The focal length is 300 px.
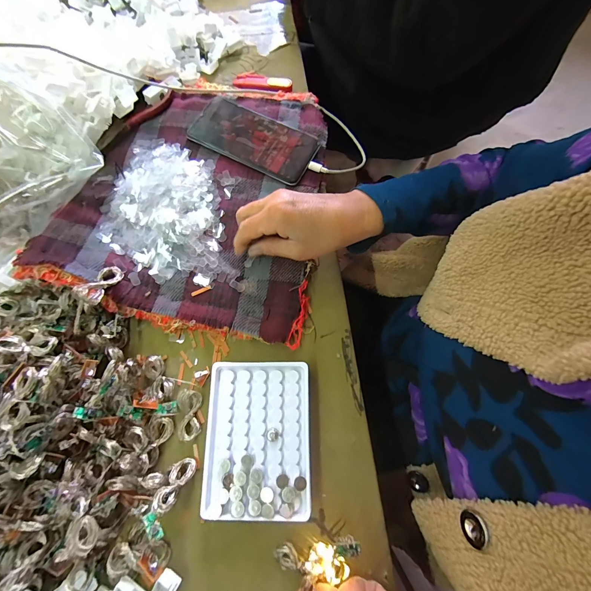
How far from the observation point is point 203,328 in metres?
0.32

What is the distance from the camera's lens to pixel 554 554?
0.20m

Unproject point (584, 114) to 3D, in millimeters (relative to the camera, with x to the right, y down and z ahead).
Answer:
(1310, -825, 1343)

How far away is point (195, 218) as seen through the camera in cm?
34.2

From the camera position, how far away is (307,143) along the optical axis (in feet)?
1.20

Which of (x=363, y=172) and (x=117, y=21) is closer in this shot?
(x=117, y=21)

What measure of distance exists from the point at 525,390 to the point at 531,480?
65 mm

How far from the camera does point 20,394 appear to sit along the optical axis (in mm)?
241

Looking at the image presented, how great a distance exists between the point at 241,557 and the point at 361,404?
17.0 centimetres

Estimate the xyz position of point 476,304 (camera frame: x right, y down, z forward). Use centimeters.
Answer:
(14.9, 0.7, 25.1)

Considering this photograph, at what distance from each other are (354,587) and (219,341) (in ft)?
0.75

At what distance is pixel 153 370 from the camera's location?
1.037 feet

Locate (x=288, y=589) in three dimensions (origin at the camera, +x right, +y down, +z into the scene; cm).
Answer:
(-0.6, 24.5, 26.3)

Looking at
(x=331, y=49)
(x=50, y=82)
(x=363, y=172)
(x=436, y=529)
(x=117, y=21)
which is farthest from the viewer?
(x=363, y=172)

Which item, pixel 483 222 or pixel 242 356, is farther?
pixel 242 356

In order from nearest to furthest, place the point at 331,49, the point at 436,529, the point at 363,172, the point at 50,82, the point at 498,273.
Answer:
the point at 498,273 → the point at 436,529 → the point at 50,82 → the point at 331,49 → the point at 363,172

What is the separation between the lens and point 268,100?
0.40m

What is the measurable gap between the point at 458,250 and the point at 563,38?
1.693ft

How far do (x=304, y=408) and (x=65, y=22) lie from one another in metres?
0.61

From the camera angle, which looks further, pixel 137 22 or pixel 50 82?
pixel 137 22

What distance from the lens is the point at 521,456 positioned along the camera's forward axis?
0.757 feet

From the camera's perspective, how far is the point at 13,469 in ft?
0.78

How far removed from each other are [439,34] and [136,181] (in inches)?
17.61
